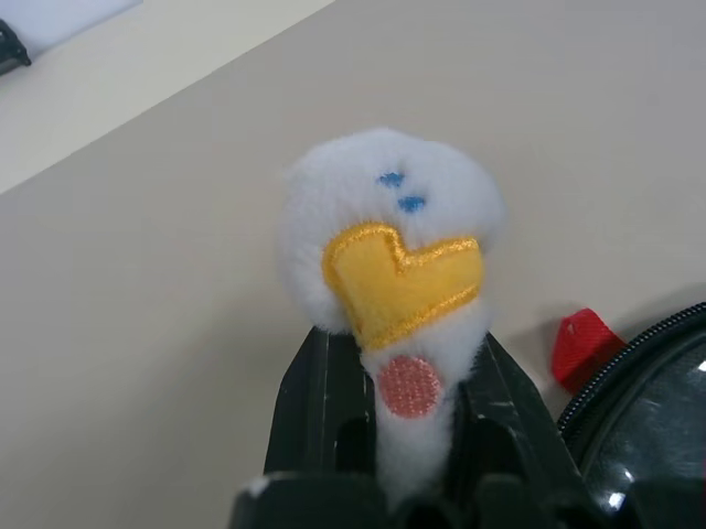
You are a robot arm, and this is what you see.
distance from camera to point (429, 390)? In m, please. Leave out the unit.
0.063
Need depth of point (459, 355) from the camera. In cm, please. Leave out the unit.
6.4
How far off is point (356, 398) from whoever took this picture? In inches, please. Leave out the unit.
2.4
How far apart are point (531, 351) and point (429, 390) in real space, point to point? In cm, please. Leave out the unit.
10.4
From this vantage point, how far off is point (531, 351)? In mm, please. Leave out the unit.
152
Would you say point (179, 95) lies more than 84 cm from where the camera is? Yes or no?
no
